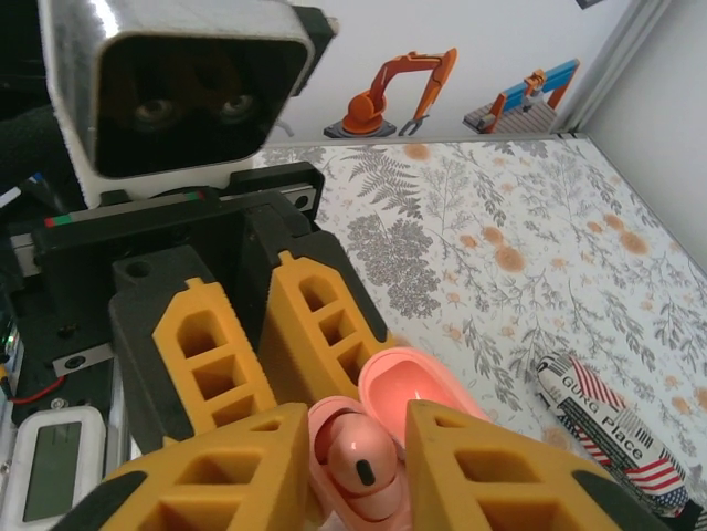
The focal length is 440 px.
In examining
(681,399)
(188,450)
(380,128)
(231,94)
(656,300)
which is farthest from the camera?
(380,128)

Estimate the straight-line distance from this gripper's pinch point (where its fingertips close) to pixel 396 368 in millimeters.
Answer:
17

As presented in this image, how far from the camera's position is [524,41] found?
659 millimetres

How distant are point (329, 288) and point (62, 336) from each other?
0.08 metres

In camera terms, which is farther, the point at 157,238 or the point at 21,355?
the point at 21,355

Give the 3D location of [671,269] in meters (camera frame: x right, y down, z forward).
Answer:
(0.431, 0.007, 0.587)

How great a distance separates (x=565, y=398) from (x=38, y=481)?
0.44m

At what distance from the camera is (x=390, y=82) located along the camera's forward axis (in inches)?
26.02

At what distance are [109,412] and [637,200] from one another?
0.75 metres

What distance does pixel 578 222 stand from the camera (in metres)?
0.61

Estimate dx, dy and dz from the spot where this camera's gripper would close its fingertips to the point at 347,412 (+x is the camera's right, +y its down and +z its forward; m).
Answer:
(-0.002, 0.002, 0.013)

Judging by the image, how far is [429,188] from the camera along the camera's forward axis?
608 mm

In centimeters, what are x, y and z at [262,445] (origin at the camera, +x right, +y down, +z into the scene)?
(-1.5, 3.0, 7.2)

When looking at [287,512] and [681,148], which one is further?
[681,148]

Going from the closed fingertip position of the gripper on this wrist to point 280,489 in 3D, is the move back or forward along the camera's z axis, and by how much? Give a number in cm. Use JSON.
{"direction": "back", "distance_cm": 3.1}

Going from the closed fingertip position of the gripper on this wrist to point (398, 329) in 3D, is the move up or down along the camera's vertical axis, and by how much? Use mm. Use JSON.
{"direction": "down", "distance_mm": 35}

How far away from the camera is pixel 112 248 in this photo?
0.369ft

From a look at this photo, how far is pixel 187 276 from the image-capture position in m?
0.11

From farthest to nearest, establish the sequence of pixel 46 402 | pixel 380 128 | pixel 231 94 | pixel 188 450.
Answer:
pixel 380 128
pixel 46 402
pixel 231 94
pixel 188 450

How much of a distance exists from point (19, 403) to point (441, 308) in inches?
15.76

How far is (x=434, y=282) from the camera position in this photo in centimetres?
51.0

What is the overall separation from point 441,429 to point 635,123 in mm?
840

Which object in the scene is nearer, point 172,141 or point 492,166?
point 172,141

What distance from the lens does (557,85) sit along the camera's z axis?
74.6cm

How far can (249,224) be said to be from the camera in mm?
131

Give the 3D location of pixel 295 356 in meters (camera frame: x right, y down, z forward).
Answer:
(-0.017, 0.026, 0.125)

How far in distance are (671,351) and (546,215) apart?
0.740 ft
